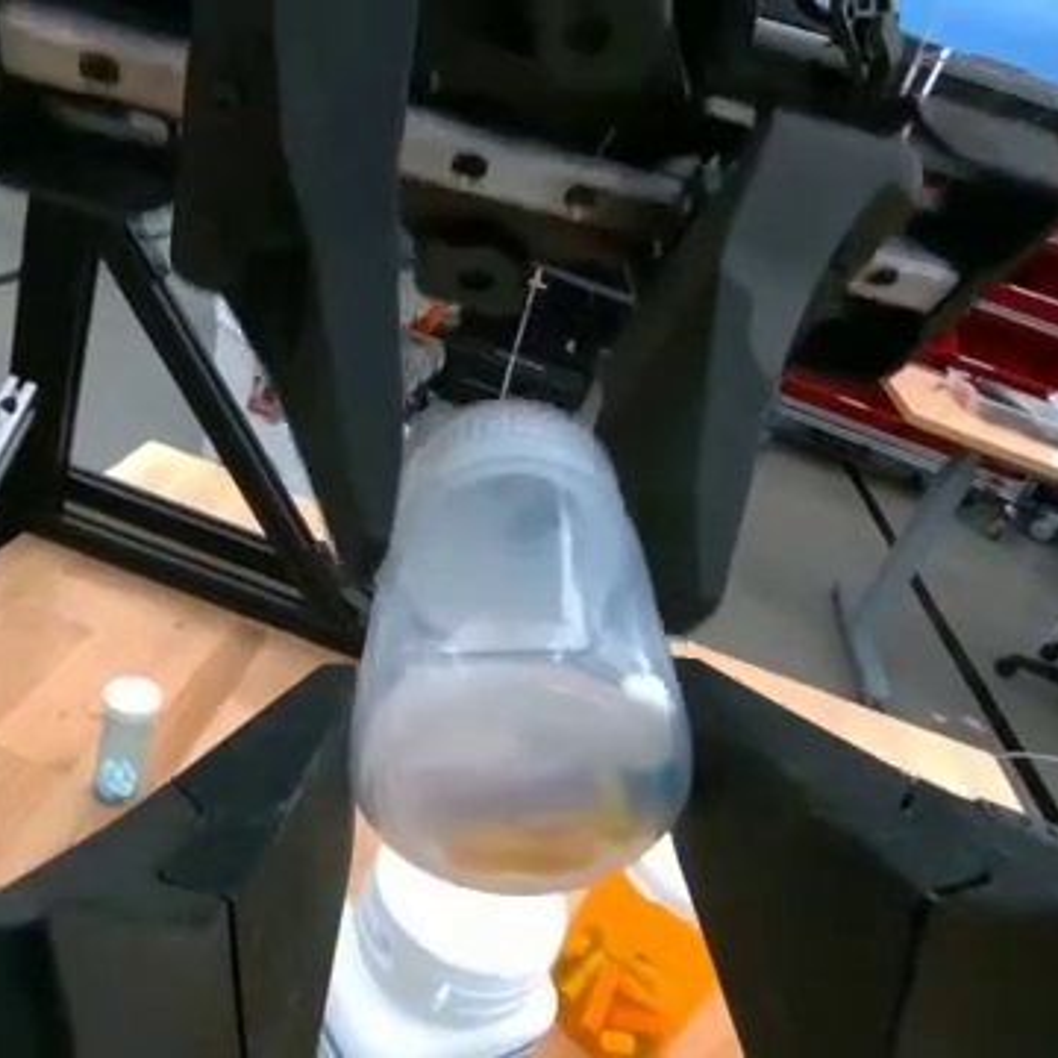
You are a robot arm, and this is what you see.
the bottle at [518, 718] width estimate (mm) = 30
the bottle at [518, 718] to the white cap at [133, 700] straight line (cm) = 38.5
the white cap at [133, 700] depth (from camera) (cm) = 44.0
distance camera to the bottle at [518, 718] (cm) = 8.6
